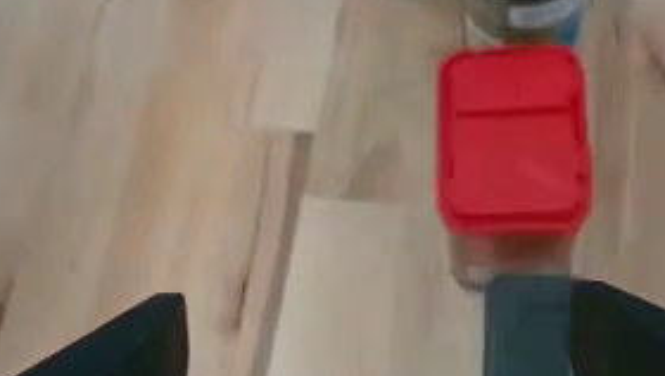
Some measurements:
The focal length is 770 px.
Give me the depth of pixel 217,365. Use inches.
12.7
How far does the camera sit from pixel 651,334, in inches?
3.5
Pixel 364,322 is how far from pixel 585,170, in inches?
4.6
